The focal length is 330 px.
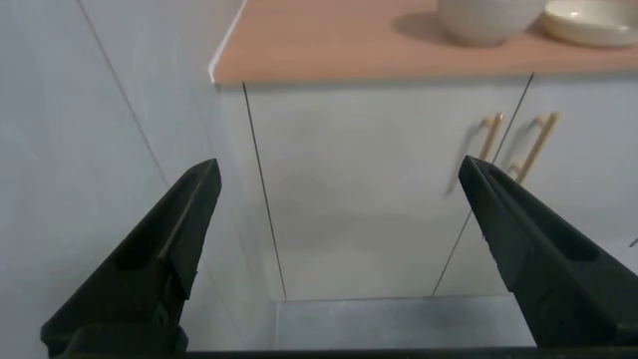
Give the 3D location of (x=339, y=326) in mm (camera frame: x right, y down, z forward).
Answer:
(57, 416, 950)

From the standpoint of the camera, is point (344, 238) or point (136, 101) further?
point (344, 238)

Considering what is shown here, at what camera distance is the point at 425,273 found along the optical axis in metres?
0.79

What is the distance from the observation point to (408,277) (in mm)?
807

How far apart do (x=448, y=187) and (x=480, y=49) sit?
0.22m

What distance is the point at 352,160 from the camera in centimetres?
49.2

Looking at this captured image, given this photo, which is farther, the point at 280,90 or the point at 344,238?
the point at 344,238

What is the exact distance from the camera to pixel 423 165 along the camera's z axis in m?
0.51

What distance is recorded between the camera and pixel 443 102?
1.407 ft

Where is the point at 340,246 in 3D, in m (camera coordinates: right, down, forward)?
(0.041, 0.128, 0.664)

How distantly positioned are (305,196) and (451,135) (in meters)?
0.24

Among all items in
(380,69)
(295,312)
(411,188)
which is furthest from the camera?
(295,312)

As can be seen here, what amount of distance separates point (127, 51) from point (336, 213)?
0.43 metres

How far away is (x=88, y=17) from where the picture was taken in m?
0.16

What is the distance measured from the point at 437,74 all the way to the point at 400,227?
0.32 m

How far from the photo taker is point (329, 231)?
0.62 meters

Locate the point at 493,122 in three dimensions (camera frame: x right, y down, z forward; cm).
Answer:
(24.2, -8.6, 45.4)

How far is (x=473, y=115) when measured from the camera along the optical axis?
17.51 inches

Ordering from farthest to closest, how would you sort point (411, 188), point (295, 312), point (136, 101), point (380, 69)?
point (295, 312)
point (411, 188)
point (380, 69)
point (136, 101)

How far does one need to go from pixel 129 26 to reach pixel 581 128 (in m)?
0.57

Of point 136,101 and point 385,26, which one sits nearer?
point 136,101

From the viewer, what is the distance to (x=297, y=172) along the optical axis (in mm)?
505

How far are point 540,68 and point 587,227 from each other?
43.0 centimetres
